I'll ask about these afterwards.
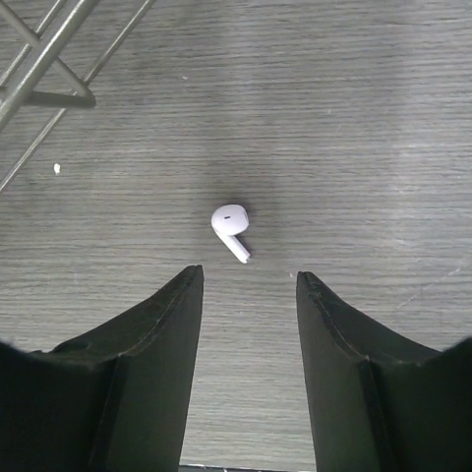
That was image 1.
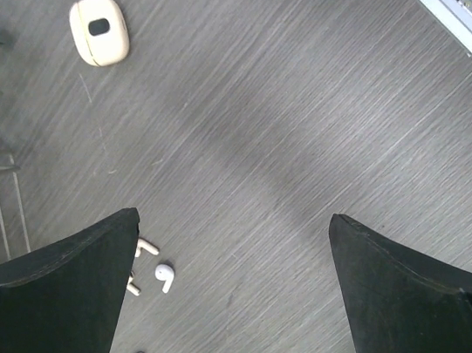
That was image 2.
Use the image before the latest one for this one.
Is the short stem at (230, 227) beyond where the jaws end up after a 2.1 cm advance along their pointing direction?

yes

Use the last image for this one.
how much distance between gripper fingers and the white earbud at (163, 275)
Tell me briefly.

About 21.0 cm.

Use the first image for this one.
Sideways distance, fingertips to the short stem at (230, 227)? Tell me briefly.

Close to 0.9 cm left.

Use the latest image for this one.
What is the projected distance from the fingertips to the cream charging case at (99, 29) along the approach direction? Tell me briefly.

Around 18.9 cm to go.

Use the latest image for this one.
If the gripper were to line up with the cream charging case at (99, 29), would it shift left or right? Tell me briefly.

The cream charging case at (99, 29)? left.

